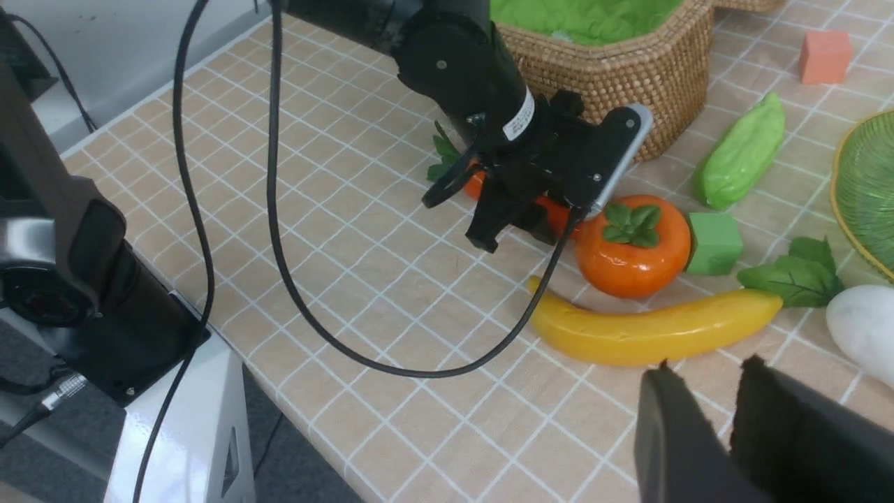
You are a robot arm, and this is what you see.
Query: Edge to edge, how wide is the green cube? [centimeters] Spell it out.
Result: Four centimetres.
